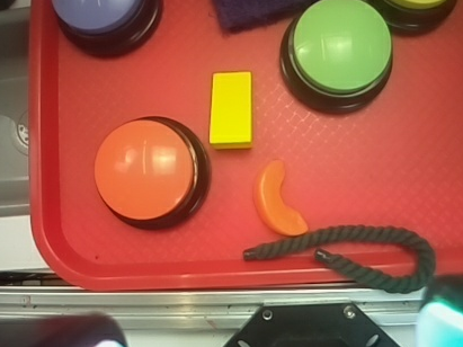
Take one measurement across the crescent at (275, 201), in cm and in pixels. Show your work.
Actual size ≈ 5.5 cm
Opposite edges: (263, 169), (289, 235)
Size in pixels = sqrt((289 - 263)^2 + (235 - 169)^2) = 71 px
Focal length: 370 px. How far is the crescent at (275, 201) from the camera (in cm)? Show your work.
Distance = focal length * actual size / size in pixels = 370 * 5.5 / 71 = 28.7 cm
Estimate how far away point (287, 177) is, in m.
0.30
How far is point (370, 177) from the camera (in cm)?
29.9
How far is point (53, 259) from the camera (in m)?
0.29
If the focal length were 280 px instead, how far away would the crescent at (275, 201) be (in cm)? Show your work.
Distance = focal length * actual size / size in pixels = 280 * 5.5 / 71 = 21.7 cm
